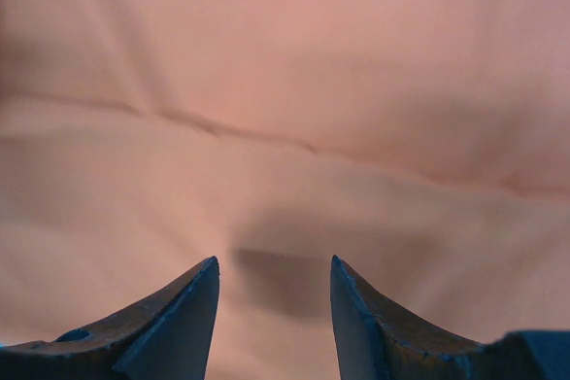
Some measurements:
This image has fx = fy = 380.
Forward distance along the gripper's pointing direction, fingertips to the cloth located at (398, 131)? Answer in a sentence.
Ignoring sideways offset, the cloth located at (398, 131) is ahead of the fingertips along the tool axis by 3.9 centimetres.

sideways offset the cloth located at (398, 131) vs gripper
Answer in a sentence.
Measured sideways from the fingers, the position of the cloth located at (398, 131) is 4.8 centimetres to the right.

